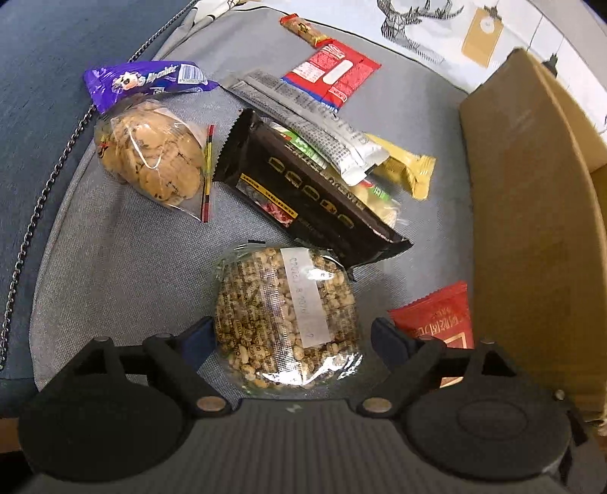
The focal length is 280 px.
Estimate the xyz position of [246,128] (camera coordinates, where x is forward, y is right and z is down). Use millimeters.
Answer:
(145, -27, -70)

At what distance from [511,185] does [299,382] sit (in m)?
0.229

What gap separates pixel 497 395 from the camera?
0.053 metres

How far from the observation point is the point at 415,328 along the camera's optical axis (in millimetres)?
128

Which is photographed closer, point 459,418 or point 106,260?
point 459,418

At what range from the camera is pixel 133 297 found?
0.493 feet

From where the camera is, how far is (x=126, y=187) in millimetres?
166

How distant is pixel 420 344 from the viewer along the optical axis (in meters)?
0.094

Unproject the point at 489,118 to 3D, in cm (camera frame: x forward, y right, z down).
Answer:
(22.2, 20.6, -14.3)

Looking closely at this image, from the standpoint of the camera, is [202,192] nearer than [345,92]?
Yes

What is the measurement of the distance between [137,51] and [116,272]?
0.625ft

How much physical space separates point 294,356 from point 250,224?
0.303 ft

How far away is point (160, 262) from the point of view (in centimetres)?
16.1

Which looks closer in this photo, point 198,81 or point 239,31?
point 198,81

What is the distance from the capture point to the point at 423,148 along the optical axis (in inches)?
9.57

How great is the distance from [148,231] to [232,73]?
166 mm

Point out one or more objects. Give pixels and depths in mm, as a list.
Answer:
- black bar pack (311, 190): 148 mm
- silver wrapper (315, 122): 180 mm
- grey cushion (125, 266): 154 mm
- biscuit bag (152, 152): 144 mm
- puffed-grain round (286, 317): 130 mm

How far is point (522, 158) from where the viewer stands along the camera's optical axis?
17.3cm
